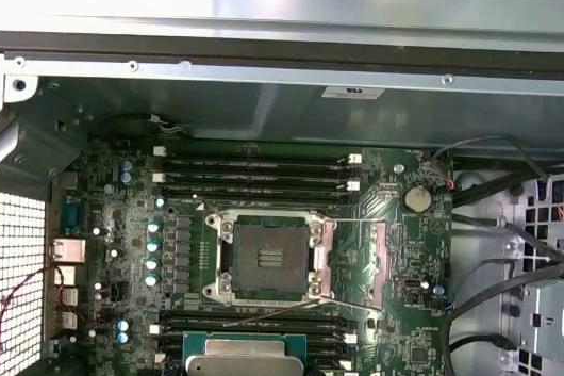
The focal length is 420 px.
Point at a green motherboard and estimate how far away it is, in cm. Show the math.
Pixel: (217, 235)
Edge pixels: (86, 278), (445, 291)
Size in the image = sqrt((445 - 86)**2 + (291 - 278)**2) = 359 px
Real size ~ 28.6 cm
Depth = focal length * real size / size in the image = 420 * 28.6 / 359 = 33.5 cm
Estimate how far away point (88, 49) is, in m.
0.184
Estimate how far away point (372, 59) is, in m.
0.182
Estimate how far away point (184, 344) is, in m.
0.152
